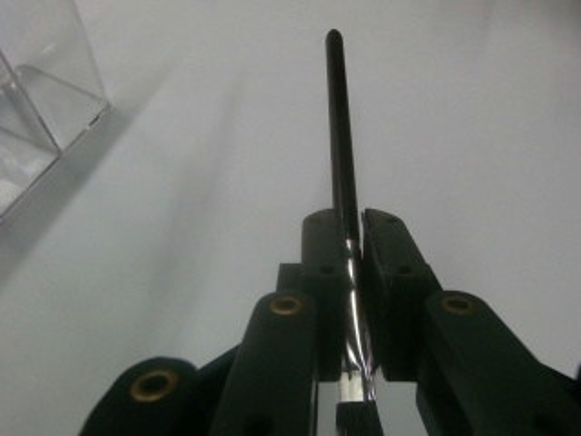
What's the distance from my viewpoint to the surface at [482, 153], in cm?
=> around 25.6 centimetres
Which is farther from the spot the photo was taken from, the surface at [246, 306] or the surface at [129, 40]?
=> the surface at [129, 40]
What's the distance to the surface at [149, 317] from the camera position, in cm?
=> around 17.8 centimetres
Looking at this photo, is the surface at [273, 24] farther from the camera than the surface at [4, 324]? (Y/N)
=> Y
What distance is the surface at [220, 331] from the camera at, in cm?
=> around 17.9 centimetres
